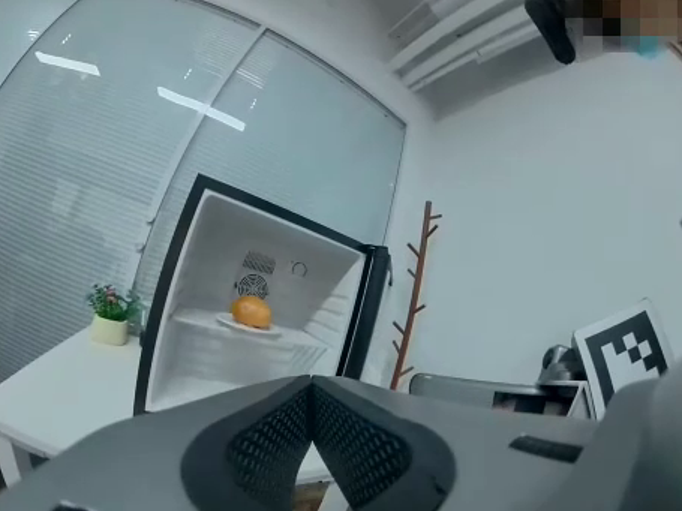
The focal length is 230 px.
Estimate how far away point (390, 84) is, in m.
1.281
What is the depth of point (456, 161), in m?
1.241
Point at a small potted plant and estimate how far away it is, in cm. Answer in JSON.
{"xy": [111, 307], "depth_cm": 55.2}
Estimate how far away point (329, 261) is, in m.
0.602
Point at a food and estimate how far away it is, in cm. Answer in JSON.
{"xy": [248, 309], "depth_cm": 46.1}
